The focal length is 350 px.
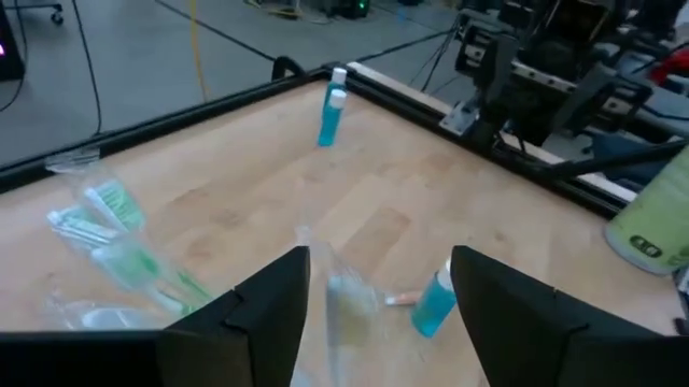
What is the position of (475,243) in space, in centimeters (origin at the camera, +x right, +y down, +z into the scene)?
(17.7, 6.5, 48.2)

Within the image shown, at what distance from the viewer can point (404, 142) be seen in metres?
0.66

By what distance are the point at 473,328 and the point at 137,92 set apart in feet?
8.51

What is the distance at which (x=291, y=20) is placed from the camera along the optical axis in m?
4.12

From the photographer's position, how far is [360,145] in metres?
0.61

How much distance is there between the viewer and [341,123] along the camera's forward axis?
2.153ft

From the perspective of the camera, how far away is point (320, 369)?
30.3 cm

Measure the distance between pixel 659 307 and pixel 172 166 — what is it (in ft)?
2.24

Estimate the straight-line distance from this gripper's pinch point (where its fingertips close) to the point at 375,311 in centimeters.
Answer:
27.1

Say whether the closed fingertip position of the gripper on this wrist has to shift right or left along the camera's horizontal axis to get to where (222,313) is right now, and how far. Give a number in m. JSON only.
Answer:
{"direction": "left", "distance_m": 0.033}

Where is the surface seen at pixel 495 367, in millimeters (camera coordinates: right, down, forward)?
(34, 40, 80)

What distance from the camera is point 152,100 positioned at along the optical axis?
2161 millimetres

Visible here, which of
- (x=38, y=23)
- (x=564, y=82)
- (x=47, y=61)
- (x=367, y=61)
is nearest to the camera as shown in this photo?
(x=564, y=82)

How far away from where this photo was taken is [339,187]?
0.50 m

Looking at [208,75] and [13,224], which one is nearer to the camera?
[13,224]

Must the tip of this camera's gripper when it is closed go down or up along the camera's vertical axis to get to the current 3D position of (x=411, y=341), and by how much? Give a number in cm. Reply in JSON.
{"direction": "down", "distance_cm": 12.4}

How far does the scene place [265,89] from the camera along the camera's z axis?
2.135 ft

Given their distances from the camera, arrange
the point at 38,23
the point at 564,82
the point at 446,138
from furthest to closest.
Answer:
the point at 38,23 > the point at 446,138 > the point at 564,82

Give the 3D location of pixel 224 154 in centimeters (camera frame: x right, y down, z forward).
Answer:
(-17.6, -6.1, 49.8)

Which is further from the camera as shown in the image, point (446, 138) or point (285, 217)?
point (446, 138)

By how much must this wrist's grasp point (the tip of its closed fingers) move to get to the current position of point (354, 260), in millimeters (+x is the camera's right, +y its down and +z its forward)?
(-2, 55, 297)

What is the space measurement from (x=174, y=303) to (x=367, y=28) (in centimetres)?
498.8

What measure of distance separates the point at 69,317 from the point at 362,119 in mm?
539

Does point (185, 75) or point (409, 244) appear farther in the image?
point (185, 75)

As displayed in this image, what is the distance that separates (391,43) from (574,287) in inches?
175.72

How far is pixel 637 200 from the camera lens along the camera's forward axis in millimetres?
530

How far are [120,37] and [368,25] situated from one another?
3.14m
